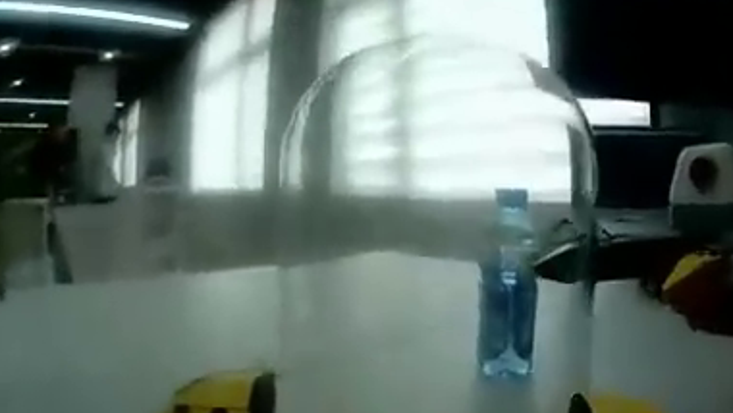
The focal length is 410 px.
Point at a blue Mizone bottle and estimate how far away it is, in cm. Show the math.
Position in the image: (498, 278)
Edge pixels: (482, 283), (538, 286)
Apparent size = sqrt((538 - 482)**2 + (286 - 283)**2) = 56 px
Real size ~ 6.1 cm
Depth = focal length * real size / apparent size = 410 * 6.1 / 56 = 44.7 cm
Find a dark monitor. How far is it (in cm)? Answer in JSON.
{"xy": [631, 33], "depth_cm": 91.6}
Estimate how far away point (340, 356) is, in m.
0.50
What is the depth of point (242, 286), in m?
0.86
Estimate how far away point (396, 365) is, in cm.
48.0
